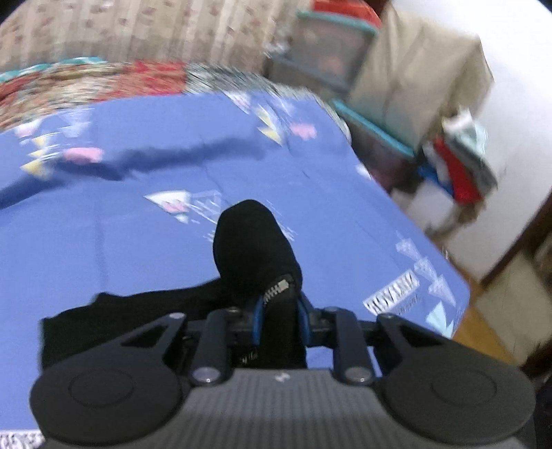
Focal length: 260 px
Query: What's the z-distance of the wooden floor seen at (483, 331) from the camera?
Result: 112.9 centimeters.
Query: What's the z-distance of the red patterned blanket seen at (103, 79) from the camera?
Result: 53.7 centimeters.
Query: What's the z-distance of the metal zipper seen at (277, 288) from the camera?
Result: 14.1 centimeters.
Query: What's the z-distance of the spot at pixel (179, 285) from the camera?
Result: 32.3 centimeters.
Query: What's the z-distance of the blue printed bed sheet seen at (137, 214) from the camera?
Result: 39.5 centimeters.
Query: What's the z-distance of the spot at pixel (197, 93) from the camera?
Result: 64.5 centimeters.
